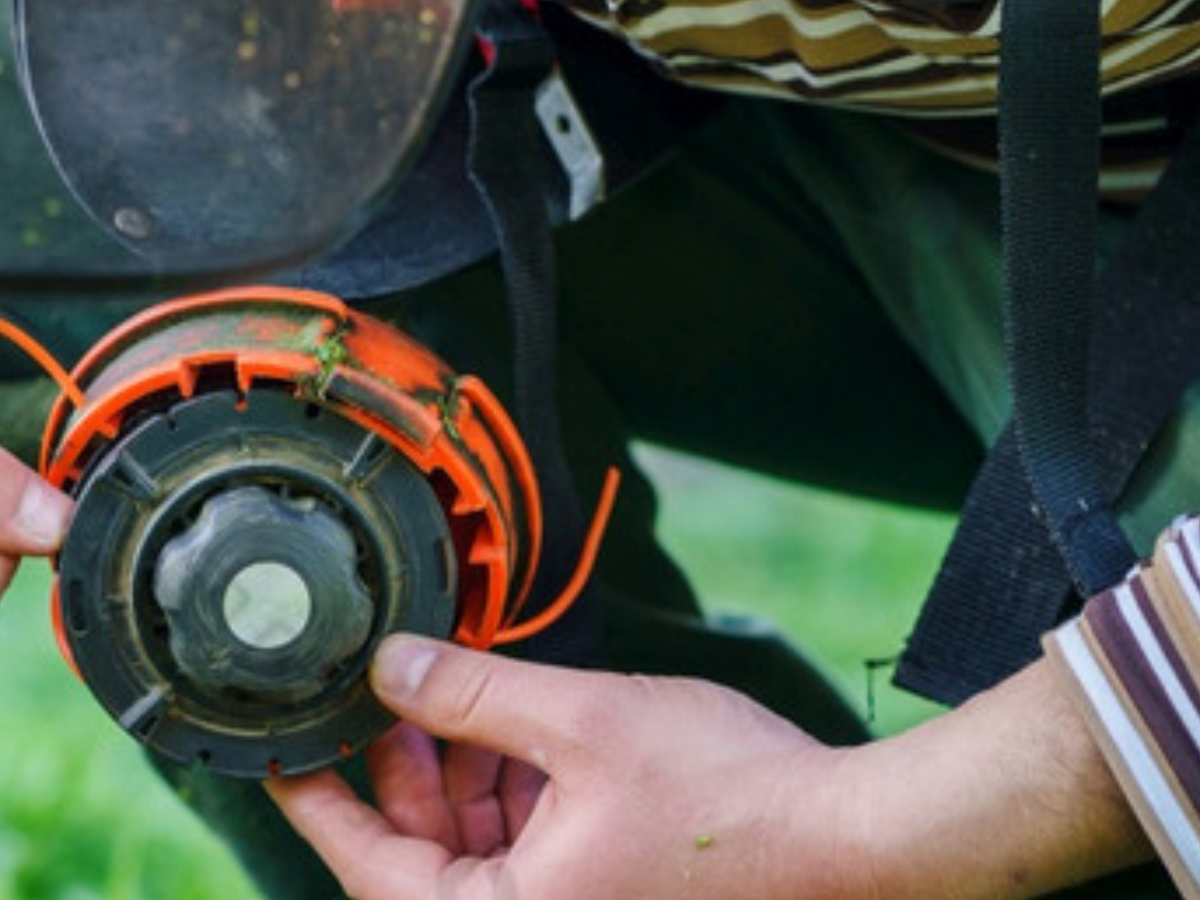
object width the orange trimmer spool housing @ (278, 523) (centimetres): 12.0
